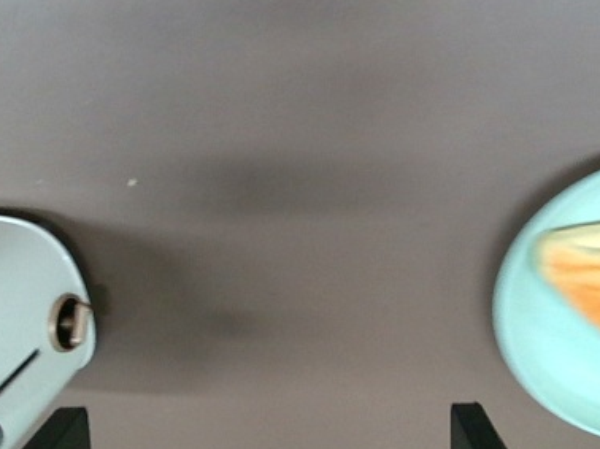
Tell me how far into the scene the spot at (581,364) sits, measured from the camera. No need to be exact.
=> About 38 cm
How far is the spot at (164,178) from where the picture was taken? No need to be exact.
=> About 40 cm
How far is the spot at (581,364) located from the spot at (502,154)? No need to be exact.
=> About 15 cm
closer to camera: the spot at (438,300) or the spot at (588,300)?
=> The spot at (588,300)
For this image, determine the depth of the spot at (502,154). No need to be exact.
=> About 35 cm
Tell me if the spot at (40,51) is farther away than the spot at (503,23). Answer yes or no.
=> Yes
